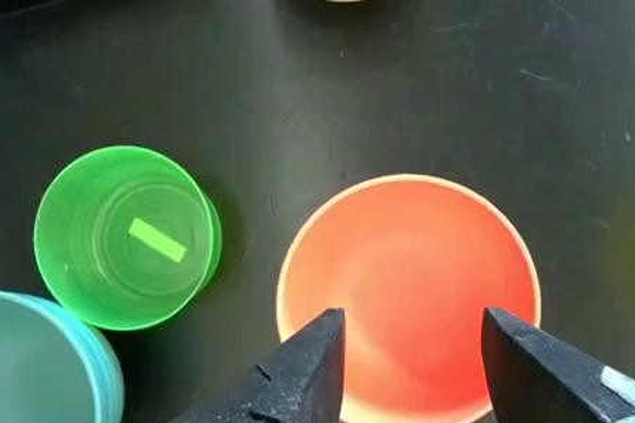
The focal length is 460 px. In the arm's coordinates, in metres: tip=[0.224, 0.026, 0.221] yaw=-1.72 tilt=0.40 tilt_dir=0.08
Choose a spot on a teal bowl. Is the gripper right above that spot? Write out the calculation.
Teal bowl: at (23, 368)
Going straight down, the gripper lands at: (426, 293)
Gap right in the picture ≈ -0.282 m
Gap up in the picture ≈ -0.056 m
Picture right, in the arm's axes = (cos(yaw), sin(yaw)) = (cos(-1.72), sin(-1.72)) = (-0.149, -0.989)
Picture up, in the arm's axes = (-sin(yaw), cos(yaw)) = (0.989, -0.149)
Move = gap right · picture right + gap up · picture up = -0.282 · (-0.149, -0.989) + (-0.056) · (0.989, -0.149) = (-0.013, 0.287) m
Target = tip + move = (0.224, 0.026) + (-0.013, 0.287) = (0.211, 0.313) m
Distance to move = √((-0.013)² + 0.287²) = 0.287 m
Lined up (within 0.02 m)? 0.287 ≥ 0.02, so no
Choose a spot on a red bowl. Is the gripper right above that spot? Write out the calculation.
Red bowl: at (406, 255)
Going straight down, the gripper lands at: (426, 293)
Gap right in the picture ≈ -0.014 m
Gap up in the picture ≈ 0.026 m
Picture right, in the arm's axes = (cos(yaw), sin(yaw)) = (cos(-1.72), sin(-1.72)) = (-0.149, -0.989)
Picture up, in the arm's axes = (-sin(yaw), cos(yaw)) = (0.989, -0.149)
Move = gap right · picture right + gap up · picture up = -0.014 · (-0.149, -0.989) + 0.026 · (0.989, -0.149) = (0.028, 0.010) m
Target = tip + move = (0.224, 0.026) + (0.028, 0.010) = (0.252, 0.036) m
Distance to move = √(0.028² + 0.010²) = 0.030 m
Lined up (within 0.02 m)? 0.030 ≥ 0.02, so no
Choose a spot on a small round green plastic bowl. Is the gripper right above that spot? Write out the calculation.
Small round green plastic bowl: at (128, 228)
Going straight down, the gripper lands at: (426, 293)
Gap right in the picture ≈ -0.218 m
Gap up in the picture ≈ 0.045 m
Picture right, in the arm's axes = (cos(yaw), sin(yaw)) = (cos(-1.72), sin(-1.72)) = (-0.149, -0.989)
Picture up, in the arm's axes = (-sin(yaw), cos(yaw)) = (0.989, -0.149)
Move = gap right · picture right + gap up · picture up = -0.218 · (-0.149, -0.989) + 0.045 · (0.989, -0.149) = (0.077, 0.209) m
Target = tip + move = (0.224, 0.026) + (0.077, 0.209) = (0.301, 0.235) m
Distance to move = √(0.077² + 0.209²) = 0.223 m
Lined up (within 0.02 m)? 0.223 ≥ 0.02, so no
